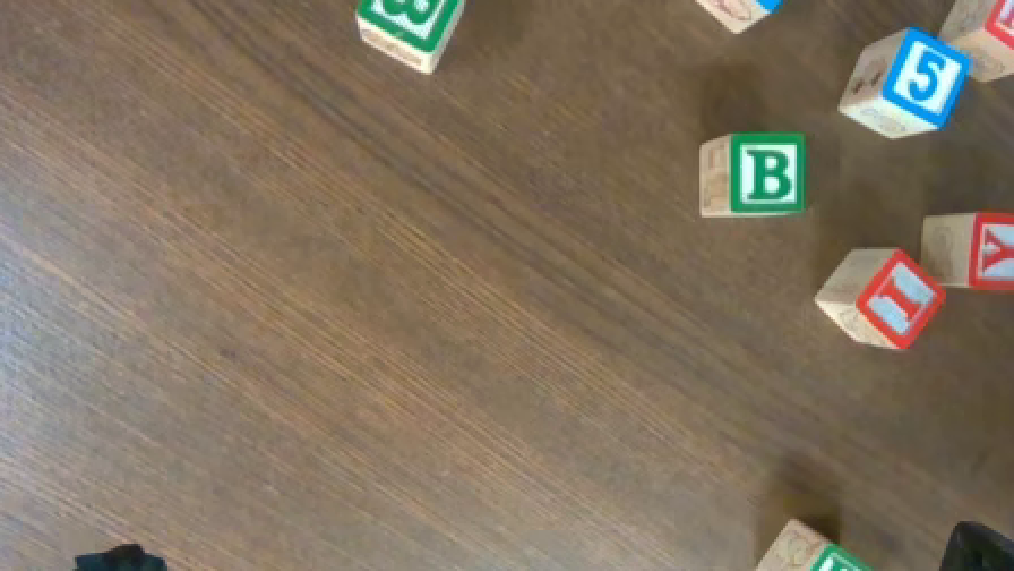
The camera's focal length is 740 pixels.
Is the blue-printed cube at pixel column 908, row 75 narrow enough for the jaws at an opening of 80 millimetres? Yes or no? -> Yes
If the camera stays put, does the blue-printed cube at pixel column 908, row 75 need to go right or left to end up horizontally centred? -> Left
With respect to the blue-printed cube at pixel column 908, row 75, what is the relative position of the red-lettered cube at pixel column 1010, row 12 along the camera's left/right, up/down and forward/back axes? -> 43 millimetres right / 27 millimetres up / 4 millimetres forward
